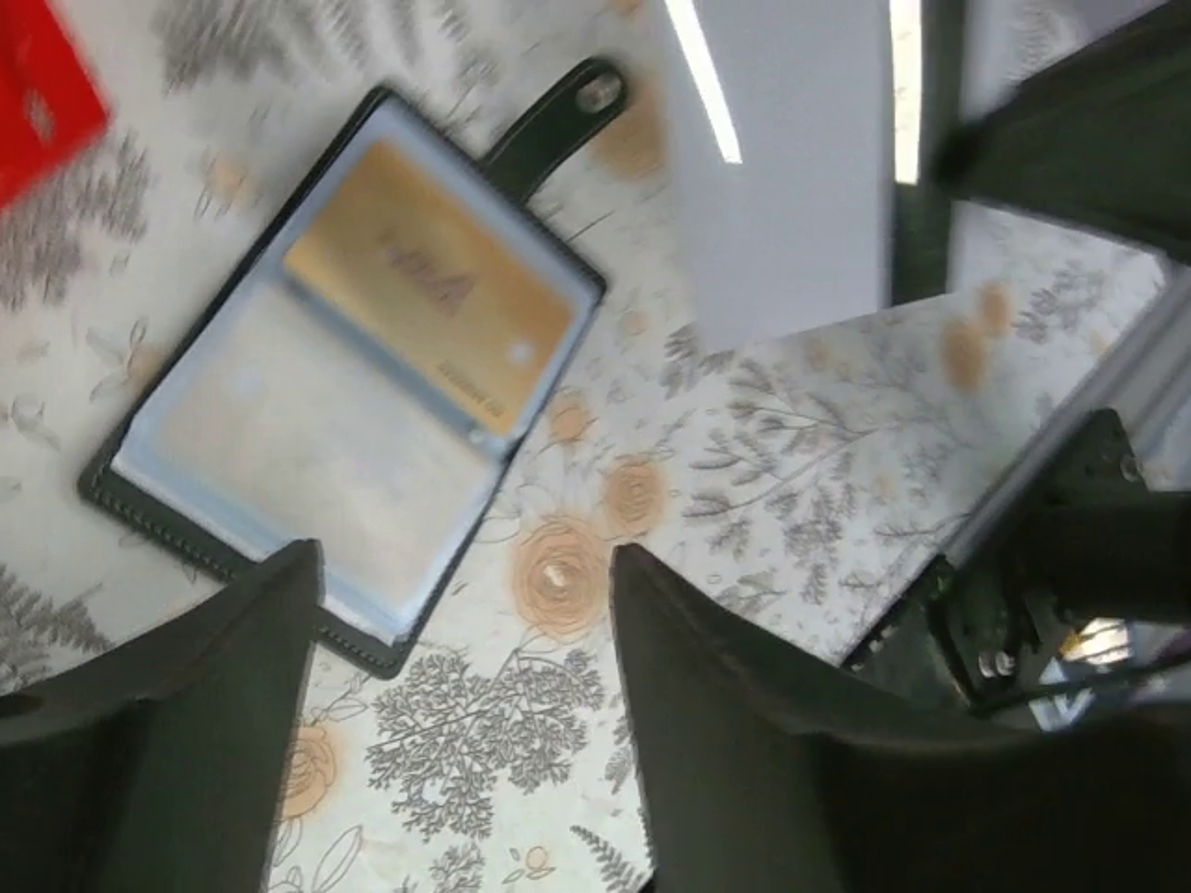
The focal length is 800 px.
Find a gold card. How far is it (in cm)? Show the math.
Position in the image: (401, 259)
Opposite edges: (329, 201), (545, 368)
Apparent size = sqrt((545 - 329)**2 + (368 - 201)**2) = 273 px
True size ~ 8.5 cm
Depth = focal length * true size / apparent size = 800 * 8.5 / 273 = 24.9 cm
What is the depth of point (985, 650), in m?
0.365
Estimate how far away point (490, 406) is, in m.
0.252
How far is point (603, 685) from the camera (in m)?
0.276
